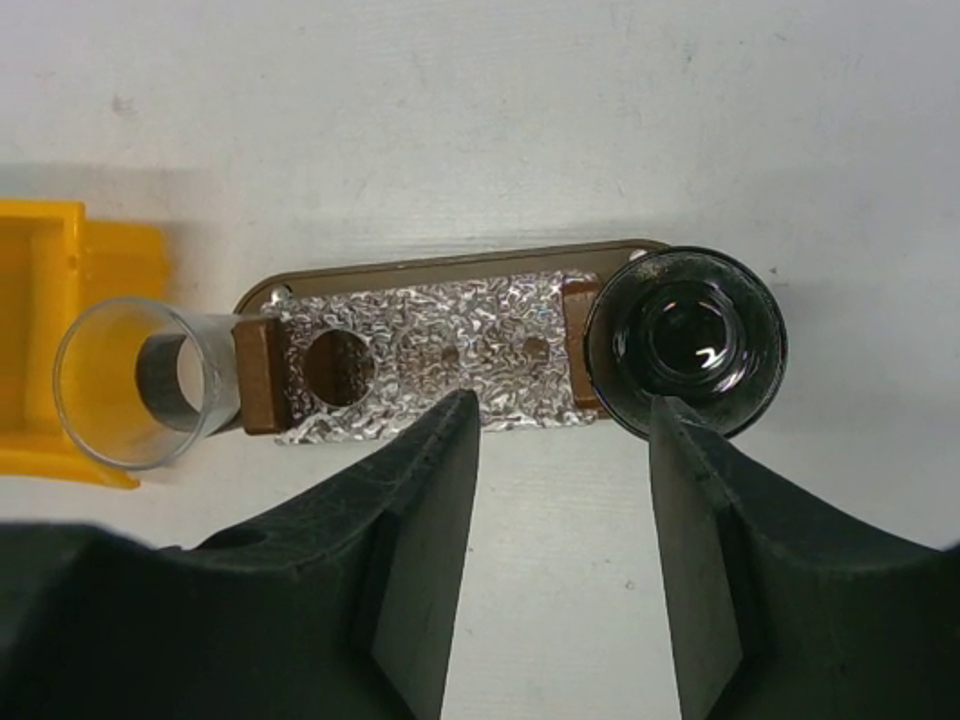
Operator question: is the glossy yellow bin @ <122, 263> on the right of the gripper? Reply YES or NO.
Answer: NO
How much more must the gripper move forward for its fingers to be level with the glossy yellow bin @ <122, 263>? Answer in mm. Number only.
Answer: 224
